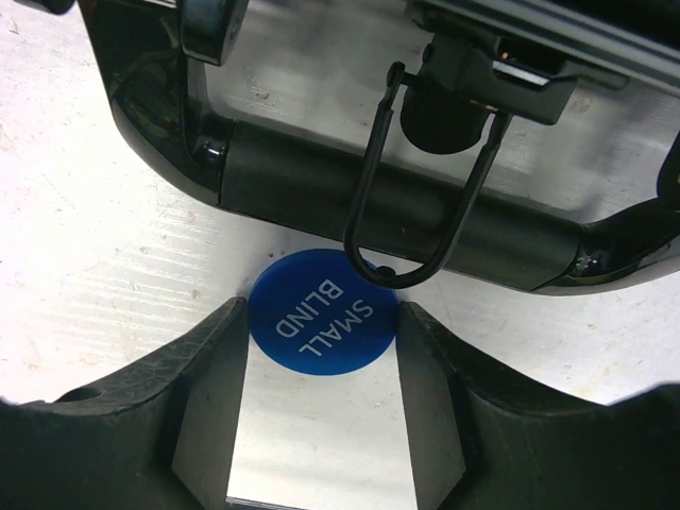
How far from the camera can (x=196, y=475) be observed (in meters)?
0.090

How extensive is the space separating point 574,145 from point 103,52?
4.44 inches

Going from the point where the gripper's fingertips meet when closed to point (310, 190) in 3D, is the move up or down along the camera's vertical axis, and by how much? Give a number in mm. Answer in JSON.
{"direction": "up", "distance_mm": 33}

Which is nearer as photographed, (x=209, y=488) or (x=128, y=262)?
(x=209, y=488)

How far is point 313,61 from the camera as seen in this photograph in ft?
0.368

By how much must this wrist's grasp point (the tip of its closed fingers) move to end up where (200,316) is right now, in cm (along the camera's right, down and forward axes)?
(-4.1, 0.2, 0.3)

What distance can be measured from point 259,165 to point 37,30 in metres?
0.065

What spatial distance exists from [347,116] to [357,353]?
0.075 metres

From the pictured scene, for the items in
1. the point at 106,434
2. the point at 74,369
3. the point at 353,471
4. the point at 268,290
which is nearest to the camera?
the point at 106,434

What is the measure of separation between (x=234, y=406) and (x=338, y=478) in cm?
9.5

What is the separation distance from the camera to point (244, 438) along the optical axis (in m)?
0.183

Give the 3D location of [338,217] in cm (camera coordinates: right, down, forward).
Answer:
(0.0, -0.9, 11.0)

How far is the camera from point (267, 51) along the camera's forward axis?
0.364 ft

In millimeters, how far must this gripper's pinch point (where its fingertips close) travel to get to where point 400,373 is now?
33

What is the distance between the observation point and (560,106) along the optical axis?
7.2 cm

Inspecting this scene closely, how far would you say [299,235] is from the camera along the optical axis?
0.137 meters

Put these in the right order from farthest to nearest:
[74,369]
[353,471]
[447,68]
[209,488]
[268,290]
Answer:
[353,471] → [74,369] → [268,290] → [209,488] → [447,68]

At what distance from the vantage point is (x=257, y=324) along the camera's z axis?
14.6cm

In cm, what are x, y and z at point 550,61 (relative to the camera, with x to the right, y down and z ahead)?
(3.1, -2.9, 6.8)

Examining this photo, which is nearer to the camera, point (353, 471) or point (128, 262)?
point (128, 262)

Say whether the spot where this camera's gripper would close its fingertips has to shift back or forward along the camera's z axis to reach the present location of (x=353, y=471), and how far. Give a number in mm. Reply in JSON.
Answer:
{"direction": "forward", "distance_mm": 44}

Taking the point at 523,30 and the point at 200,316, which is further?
the point at 200,316

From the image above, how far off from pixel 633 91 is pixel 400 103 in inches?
2.35

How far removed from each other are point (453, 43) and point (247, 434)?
6.34 inches

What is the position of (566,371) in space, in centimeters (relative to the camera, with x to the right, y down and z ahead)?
(8.0, 4.1, 16.4)

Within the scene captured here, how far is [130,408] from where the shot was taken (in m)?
0.063

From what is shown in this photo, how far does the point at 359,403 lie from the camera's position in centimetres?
17.3
